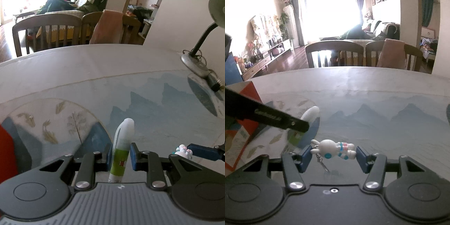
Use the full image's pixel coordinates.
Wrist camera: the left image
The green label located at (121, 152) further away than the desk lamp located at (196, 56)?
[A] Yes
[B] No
[B] No
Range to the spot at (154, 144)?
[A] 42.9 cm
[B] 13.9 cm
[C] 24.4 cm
[C] 24.4 cm
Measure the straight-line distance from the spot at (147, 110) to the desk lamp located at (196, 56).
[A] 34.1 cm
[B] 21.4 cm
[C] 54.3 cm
[C] 54.3 cm
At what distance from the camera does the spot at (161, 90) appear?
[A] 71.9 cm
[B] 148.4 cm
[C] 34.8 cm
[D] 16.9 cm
[C] 34.8 cm
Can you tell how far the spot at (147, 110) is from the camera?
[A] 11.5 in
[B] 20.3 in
[A] 11.5 in
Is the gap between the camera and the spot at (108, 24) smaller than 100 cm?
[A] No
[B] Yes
[B] Yes
